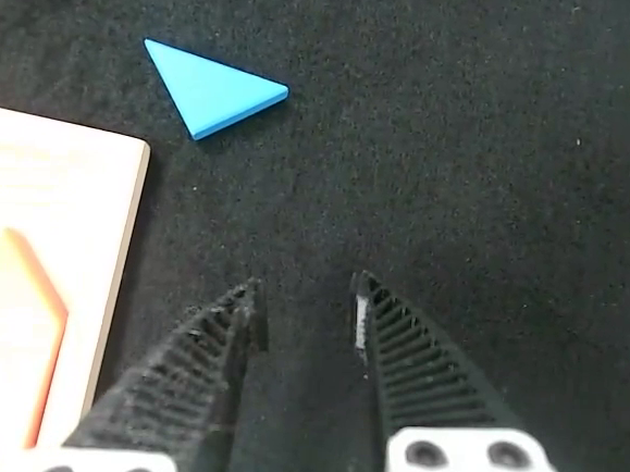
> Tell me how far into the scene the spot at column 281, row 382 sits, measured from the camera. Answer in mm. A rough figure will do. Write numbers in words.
one hundred fifty-seven millimetres
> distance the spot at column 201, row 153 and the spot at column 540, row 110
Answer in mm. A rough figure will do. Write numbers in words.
one hundred nineteen millimetres
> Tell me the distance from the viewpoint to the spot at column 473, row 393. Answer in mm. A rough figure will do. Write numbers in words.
ninety-four millimetres
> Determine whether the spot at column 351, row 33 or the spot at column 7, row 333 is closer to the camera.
the spot at column 7, row 333
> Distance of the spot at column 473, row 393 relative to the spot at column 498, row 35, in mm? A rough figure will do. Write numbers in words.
one hundred thirty-seven millimetres
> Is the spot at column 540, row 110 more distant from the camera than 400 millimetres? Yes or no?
no
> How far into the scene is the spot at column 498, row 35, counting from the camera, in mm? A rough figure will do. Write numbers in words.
one hundred seventy-eight millimetres
